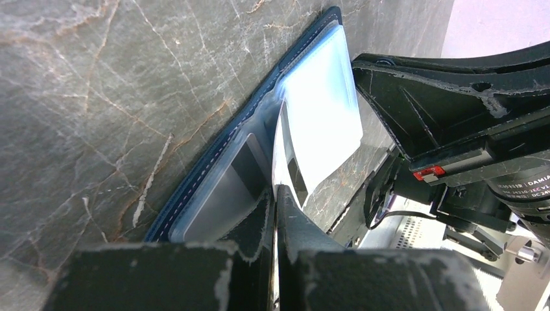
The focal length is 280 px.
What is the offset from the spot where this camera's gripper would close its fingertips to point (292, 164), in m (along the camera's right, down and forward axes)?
(0.010, -0.014, 0.018)

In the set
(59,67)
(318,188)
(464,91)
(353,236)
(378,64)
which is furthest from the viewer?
(353,236)

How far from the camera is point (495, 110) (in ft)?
0.501

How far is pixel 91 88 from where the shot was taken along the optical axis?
0.074 metres

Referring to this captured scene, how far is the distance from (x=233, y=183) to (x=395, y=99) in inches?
5.12

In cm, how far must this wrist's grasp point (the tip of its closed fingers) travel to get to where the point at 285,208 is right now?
4.3

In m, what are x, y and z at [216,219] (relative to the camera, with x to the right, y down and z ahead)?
(-0.027, 0.027, 0.119)

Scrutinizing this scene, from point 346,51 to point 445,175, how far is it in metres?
0.104

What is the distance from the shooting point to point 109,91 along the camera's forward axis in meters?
0.078

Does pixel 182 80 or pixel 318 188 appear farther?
pixel 318 188

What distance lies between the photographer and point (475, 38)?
0.527 m

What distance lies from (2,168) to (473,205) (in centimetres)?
41.9

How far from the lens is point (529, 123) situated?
5.68 inches

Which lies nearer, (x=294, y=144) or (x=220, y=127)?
(x=220, y=127)

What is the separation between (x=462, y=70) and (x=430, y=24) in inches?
10.87

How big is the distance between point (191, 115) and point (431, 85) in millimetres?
145

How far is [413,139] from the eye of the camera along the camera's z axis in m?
0.201

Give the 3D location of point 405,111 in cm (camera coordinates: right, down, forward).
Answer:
(8.6, -3.1, 19.1)

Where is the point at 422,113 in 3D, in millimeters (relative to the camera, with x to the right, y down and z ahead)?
(95, -29, 184)

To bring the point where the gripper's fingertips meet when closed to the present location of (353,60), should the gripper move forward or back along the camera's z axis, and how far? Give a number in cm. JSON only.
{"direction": "forward", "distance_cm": 4.5}

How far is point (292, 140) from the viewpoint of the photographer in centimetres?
15.9

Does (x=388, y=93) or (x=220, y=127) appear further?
(x=388, y=93)

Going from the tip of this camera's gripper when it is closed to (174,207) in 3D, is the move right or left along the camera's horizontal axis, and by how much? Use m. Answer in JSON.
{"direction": "left", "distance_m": 0.038}

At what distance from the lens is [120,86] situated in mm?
80

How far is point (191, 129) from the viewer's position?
10.5 cm

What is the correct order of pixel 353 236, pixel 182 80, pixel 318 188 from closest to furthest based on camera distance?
pixel 182 80 → pixel 318 188 → pixel 353 236
